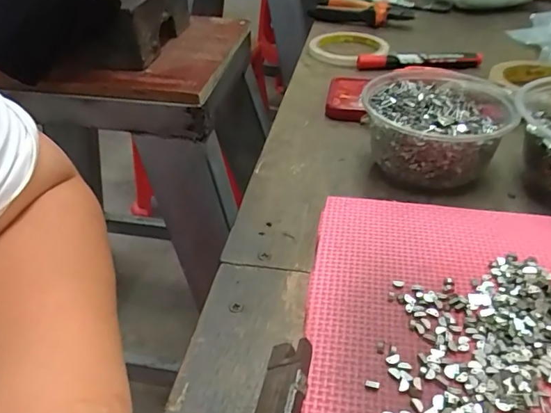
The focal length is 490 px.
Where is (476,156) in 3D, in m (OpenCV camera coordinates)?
(0.142, -0.036, 0.343)

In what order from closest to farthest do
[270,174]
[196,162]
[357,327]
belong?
[357,327] < [270,174] < [196,162]

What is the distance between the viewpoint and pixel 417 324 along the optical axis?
253 millimetres

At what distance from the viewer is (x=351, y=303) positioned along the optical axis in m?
0.27

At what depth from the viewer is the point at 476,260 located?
29.0cm

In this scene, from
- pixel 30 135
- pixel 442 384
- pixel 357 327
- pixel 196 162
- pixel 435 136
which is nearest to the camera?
pixel 442 384

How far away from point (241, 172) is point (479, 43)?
0.65m

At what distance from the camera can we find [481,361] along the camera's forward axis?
0.23m

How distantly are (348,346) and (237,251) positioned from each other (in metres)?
0.11

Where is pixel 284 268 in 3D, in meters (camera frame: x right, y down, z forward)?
(0.006, 0.040, 0.312)

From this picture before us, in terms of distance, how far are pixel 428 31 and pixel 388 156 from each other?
1.416 ft

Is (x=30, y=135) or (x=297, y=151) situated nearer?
(x=30, y=135)

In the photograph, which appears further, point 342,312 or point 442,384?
point 342,312

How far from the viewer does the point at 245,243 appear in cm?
33.4

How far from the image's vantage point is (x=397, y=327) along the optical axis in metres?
0.25

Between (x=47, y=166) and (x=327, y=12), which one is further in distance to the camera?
(x=327, y=12)

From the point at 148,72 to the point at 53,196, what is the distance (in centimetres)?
39.5

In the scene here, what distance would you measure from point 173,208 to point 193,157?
0.305ft

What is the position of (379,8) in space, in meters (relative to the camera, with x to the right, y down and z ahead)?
(0.146, -0.277, 0.683)

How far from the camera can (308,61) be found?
593 millimetres

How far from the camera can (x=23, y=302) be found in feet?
0.78

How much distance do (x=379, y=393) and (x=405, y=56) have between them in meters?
0.45

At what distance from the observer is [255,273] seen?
311 mm
